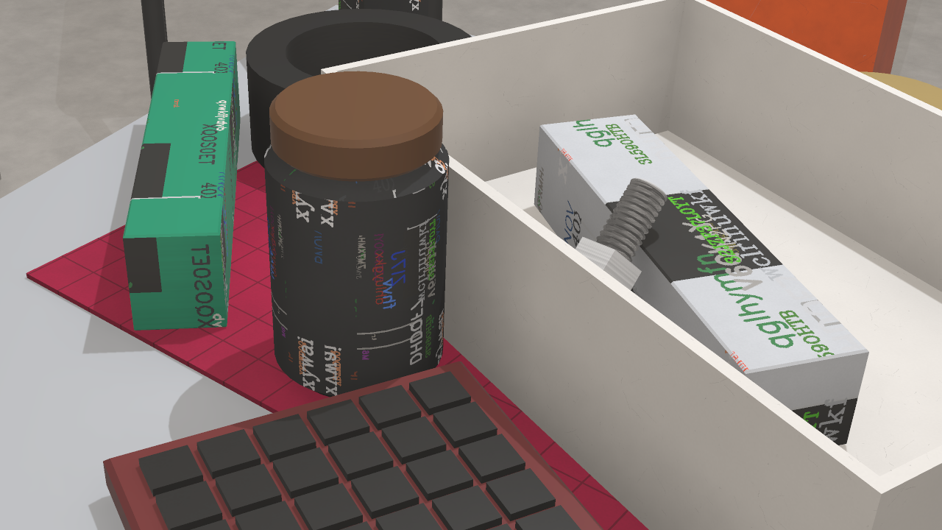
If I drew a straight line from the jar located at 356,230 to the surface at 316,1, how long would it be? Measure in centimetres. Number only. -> 238.8
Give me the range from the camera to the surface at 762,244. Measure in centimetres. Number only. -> 48.4
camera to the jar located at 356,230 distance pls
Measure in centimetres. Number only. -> 42.1
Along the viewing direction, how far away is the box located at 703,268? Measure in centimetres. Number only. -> 46.8
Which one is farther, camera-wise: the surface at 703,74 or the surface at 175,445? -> surface at 703,74
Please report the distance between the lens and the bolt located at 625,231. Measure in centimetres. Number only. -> 47.2
